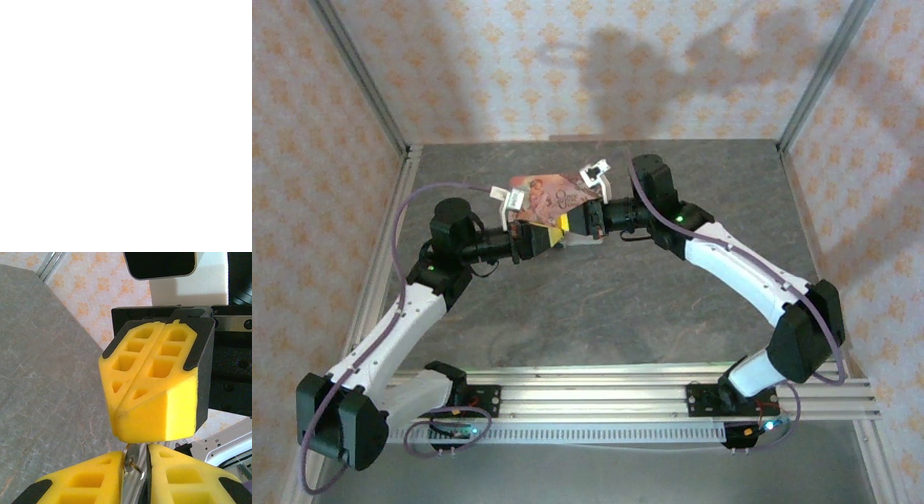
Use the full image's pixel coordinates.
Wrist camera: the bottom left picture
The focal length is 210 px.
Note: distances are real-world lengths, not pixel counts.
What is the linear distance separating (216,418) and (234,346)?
2.348ft

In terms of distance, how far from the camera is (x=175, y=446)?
0.724 meters

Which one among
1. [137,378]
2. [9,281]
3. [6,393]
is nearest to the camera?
[137,378]

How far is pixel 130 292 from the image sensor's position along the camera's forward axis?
732mm

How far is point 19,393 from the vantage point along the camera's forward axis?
42.0 centimetres

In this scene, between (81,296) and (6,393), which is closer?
(6,393)

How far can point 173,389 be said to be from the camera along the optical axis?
0.079 m

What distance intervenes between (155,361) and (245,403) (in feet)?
0.244

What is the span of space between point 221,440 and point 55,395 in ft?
1.271

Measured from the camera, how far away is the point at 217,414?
75.6cm

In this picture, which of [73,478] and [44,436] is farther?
[44,436]

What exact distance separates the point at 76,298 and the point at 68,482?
33.09 inches

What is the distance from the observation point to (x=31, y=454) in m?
0.365

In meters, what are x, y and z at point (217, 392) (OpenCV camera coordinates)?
(0.059, 0.009, 0.132)

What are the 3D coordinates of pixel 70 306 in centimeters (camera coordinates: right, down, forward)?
(-22.1, -28.4, 83.0)

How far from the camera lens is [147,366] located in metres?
0.091

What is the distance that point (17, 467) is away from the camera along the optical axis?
336 mm
